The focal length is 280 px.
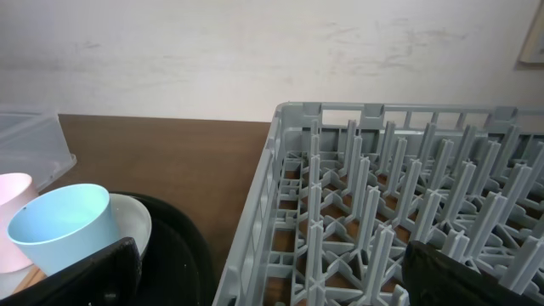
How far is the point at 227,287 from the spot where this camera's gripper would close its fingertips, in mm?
96

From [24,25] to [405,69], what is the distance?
0.844 m

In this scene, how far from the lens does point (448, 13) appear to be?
1.586 ft

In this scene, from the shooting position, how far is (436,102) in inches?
22.22

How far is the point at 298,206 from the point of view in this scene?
0.351 m

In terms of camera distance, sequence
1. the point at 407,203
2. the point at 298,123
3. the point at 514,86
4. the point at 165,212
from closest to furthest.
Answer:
1. the point at 407,203
2. the point at 165,212
3. the point at 298,123
4. the point at 514,86

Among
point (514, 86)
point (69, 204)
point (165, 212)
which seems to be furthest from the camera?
point (514, 86)

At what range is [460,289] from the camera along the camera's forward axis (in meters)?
0.067

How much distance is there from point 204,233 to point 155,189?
0.133 m

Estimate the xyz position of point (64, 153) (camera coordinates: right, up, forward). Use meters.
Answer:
(-0.353, -0.002, 0.469)

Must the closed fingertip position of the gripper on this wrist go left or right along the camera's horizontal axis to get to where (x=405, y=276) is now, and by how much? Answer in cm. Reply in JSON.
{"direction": "right", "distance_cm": 4.7}

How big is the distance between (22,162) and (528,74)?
2.836 feet

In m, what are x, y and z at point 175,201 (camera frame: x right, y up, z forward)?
(-0.137, -0.071, 0.401)

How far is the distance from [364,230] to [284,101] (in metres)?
0.392

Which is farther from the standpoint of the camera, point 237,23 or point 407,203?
point 237,23

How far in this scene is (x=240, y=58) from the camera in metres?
0.584

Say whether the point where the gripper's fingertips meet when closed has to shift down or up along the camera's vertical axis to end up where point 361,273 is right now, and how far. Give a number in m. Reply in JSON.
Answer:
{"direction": "down", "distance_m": 0.081}

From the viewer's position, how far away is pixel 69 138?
1.961 feet

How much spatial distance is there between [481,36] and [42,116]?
2.456ft

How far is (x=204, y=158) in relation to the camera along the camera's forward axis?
19.93 inches

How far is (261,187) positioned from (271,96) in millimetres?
400

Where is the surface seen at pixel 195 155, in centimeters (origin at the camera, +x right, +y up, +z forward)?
(-14.0, -0.6, 52.0)

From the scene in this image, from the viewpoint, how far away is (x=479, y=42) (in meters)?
0.498

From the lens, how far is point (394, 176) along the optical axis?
37.1 cm

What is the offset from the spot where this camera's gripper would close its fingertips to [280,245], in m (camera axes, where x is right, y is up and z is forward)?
(0.013, -0.070, 0.215)

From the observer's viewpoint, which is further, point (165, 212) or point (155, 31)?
point (155, 31)

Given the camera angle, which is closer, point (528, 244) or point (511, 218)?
point (528, 244)
